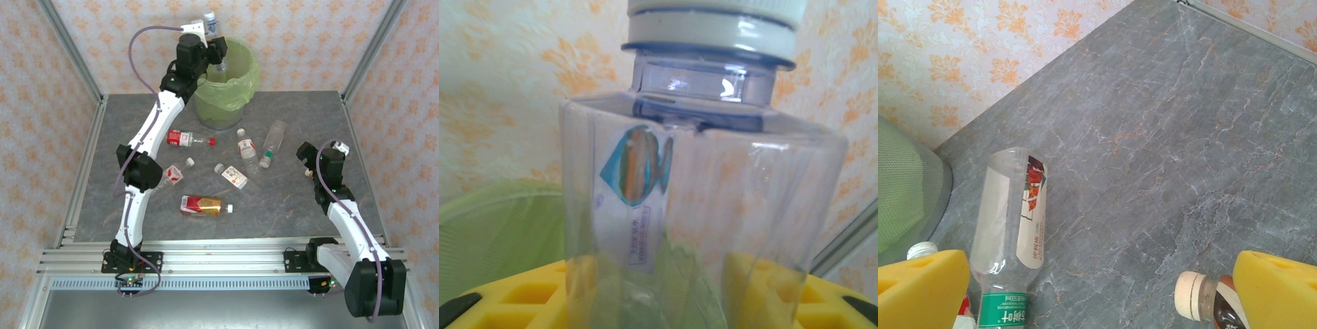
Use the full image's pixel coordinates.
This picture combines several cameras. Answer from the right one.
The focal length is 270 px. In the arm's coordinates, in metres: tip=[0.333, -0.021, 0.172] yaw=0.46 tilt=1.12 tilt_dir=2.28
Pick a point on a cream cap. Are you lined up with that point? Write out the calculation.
Cream cap: pixel (1192, 296)
Going straight down, the gripper lands at: (1183, 305)
Error right in the picture ≈ 0.007 m
Error up in the picture ≈ 0.005 m
Picture right, in the arm's axes = (cos(yaw), sin(yaw)) = (cos(0.46), sin(0.46)) = (0.896, 0.444)
Picture up, in the arm's axes = (-sin(yaw), cos(yaw)) = (-0.444, 0.896)
Move = error right * picture right + error up * picture up = 0.007 * (0.896, 0.444) + 0.005 * (-0.444, 0.896) = (0.004, 0.008) m
New position = tip + move = (0.333, -0.021) + (0.004, 0.008) = (0.337, -0.013) m
Distance to move = sqrt(0.004^2 + 0.008^2) = 0.009 m
Lined up (within 0.02 m)? 0.009 < 0.02, so yes
